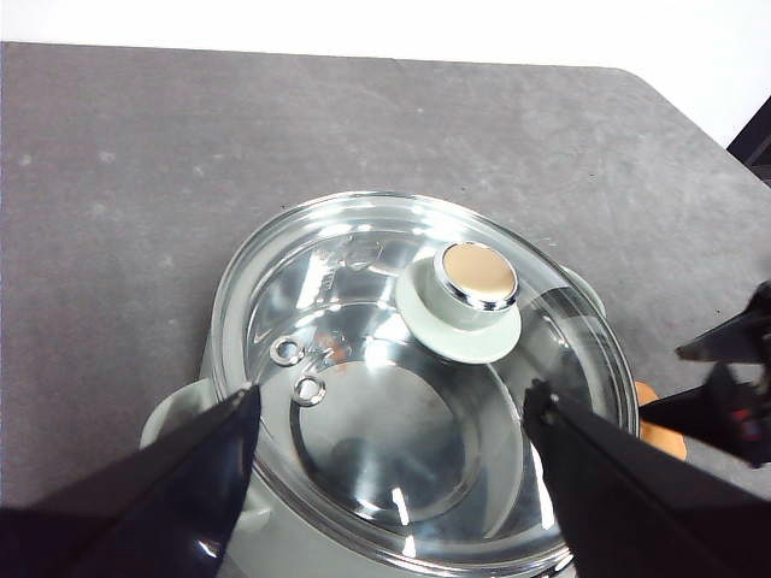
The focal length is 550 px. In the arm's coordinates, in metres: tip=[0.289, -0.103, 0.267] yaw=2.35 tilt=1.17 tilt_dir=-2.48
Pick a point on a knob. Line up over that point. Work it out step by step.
Knob: pixel (470, 302)
Spot straight below the gripper: below the picture
Offset right in the picture ≈ 0.052 m
Offset up in the picture ≈ 0.103 m
Picture right, in the arm's axes = (cos(yaw), sin(yaw)) = (cos(2.35), sin(2.35)) = (-0.703, 0.711)
Picture up, in the arm's axes = (-sin(yaw), cos(yaw)) = (-0.711, -0.703)
Move = offset right * picture right + offset up * picture up = 0.052 * (-0.703, 0.711) + 0.103 * (-0.711, -0.703) = (-0.110, -0.035) m
Target = tip + move = (0.289, -0.103) + (-0.110, -0.035) = (0.179, -0.138) m
Distance to move = sqrt((-0.110)^2 + (-0.035)^2) = 0.115 m
Lined up before moving (within 0.02 m)? 0.115 >= 0.02, so no
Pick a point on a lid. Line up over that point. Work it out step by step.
Lid: pixel (422, 385)
Spot straight below the gripper: below the picture
Offset right in the picture ≈ 0.080 m
Offset up in the picture ≈ 0.167 m
Picture right, in the arm's axes = (cos(yaw), sin(yaw)) = (cos(2.35), sin(2.35)) = (-0.703, 0.711)
Picture up, in the arm's axes = (-sin(yaw), cos(yaw)) = (-0.711, -0.703)
Move = offset right * picture right + offset up * picture up = 0.080 * (-0.703, 0.711) + 0.167 * (-0.711, -0.703) = (-0.175, -0.061) m
Target = tip + move = (0.289, -0.103) + (-0.175, -0.061) = (0.114, -0.164) m
Distance to move = sqrt((-0.175)^2 + (-0.061)^2) = 0.185 m
Lined up before moving (within 0.02 m)? 0.185 >= 0.02, so no
